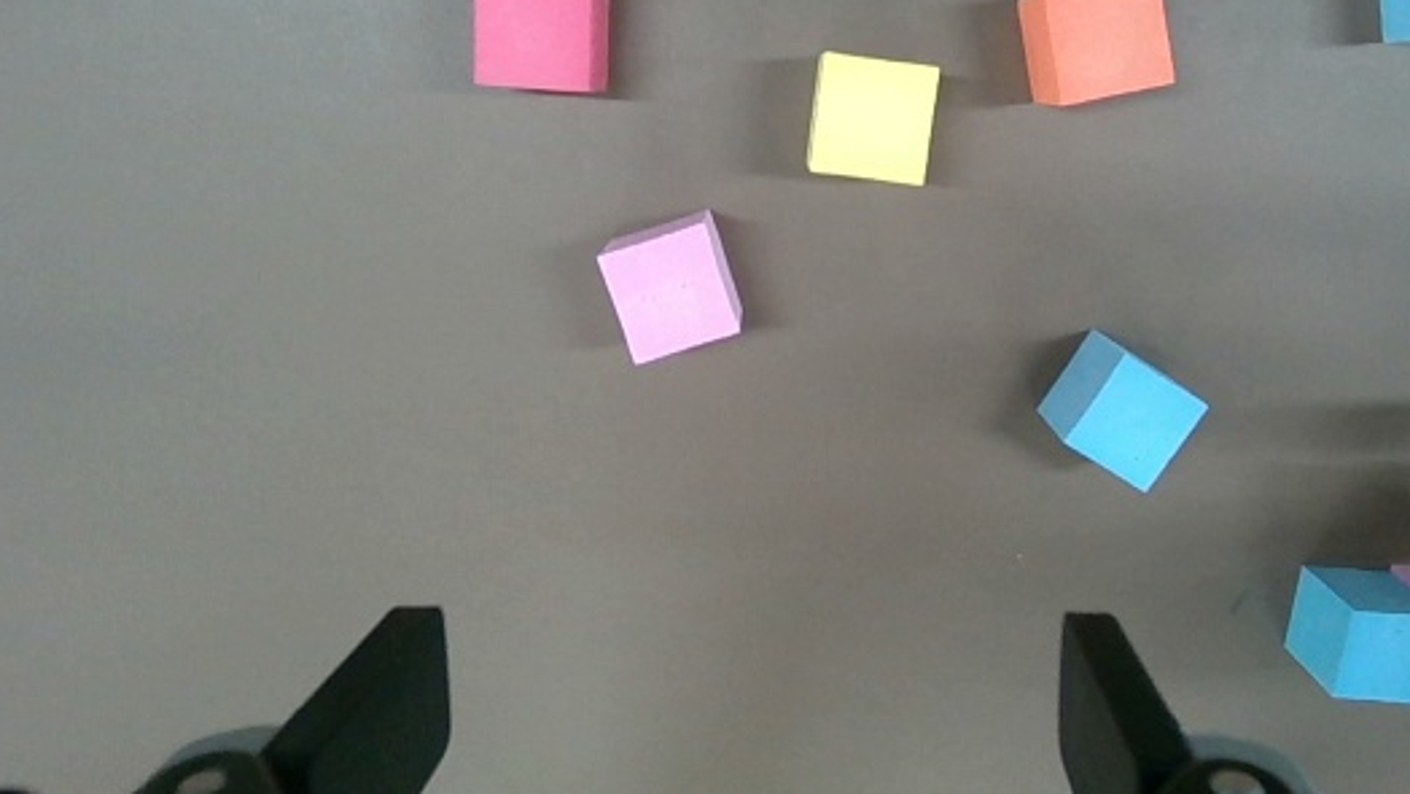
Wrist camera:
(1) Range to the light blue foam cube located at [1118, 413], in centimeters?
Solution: 58.2cm
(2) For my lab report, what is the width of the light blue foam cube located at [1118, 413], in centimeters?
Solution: 7.6cm
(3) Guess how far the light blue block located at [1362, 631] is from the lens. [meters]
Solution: 0.621m
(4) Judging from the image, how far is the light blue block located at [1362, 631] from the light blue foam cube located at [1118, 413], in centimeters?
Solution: 21.3cm
